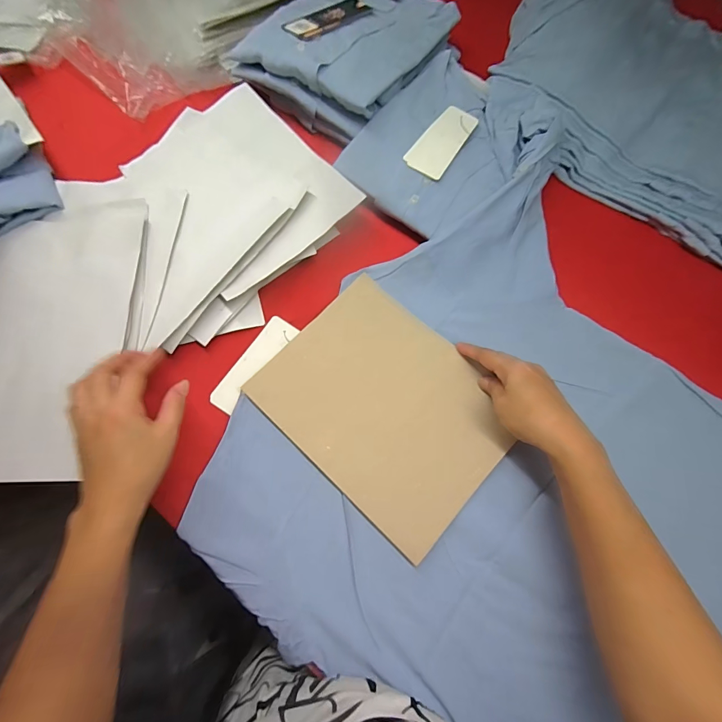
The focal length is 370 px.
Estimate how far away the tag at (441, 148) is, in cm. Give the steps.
Edge pixels: (462, 110), (419, 172)
Physical span ≈ 9.8 cm
Apparent span = √((462 - 419)² + (172 - 110)²) = 75 px
Distance from the camera = focal length · physical span / apparent span = 370 · 9.8 / 75 = 48.3 cm
